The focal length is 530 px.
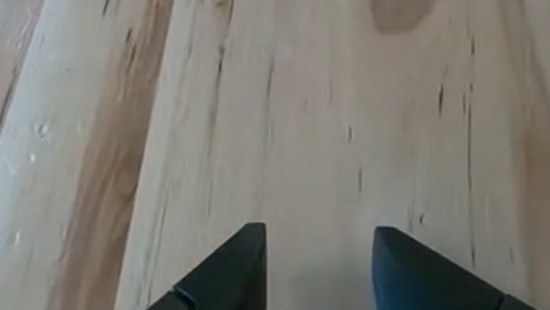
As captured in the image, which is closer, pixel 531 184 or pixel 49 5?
pixel 531 184

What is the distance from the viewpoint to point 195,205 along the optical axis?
13.0cm

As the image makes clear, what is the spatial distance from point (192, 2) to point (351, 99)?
0.060 metres

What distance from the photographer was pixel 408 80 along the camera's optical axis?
13.4 centimetres

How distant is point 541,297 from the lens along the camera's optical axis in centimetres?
10.6

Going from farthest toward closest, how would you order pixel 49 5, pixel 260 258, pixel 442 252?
pixel 49 5 → pixel 442 252 → pixel 260 258

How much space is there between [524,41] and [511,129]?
0.026 m

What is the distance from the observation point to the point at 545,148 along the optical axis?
0.119m

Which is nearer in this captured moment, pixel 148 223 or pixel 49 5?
pixel 148 223

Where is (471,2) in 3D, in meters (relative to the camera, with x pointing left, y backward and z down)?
(-0.053, -0.140, -0.041)

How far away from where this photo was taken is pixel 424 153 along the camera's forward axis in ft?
0.409

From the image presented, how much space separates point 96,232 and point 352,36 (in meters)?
0.084

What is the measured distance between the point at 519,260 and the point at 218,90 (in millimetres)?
85

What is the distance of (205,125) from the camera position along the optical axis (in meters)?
0.139

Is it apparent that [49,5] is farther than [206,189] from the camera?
Yes

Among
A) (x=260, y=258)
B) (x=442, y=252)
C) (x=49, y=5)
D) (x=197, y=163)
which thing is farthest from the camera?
(x=49, y=5)

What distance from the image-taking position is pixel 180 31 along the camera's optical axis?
0.155 metres

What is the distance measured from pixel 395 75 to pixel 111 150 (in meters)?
0.078

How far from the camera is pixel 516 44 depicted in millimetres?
133

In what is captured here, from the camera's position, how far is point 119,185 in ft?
0.448

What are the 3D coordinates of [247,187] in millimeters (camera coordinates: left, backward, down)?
(7, -130, 8)

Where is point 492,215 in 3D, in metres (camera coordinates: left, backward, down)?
(-0.048, -0.115, 0.013)

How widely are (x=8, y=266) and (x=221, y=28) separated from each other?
8.5 cm
